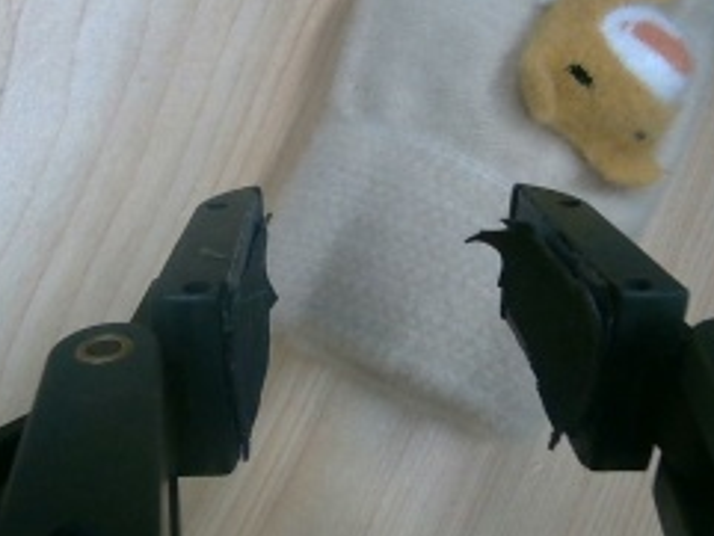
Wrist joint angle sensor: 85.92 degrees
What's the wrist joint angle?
85.92 degrees

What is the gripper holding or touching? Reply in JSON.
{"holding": null, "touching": null}

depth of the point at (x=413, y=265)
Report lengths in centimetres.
Estimated at 16.1 cm.

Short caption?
Open gripper above beige fabric item

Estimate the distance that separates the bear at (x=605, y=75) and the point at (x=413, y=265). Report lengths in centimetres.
Somewhere around 6.1 cm.

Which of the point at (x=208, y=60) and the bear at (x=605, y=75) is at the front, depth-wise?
Looks like the bear at (x=605, y=75).

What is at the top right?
It is a fuzzy tan animal face with a white muzzle, like a plush bear's head.

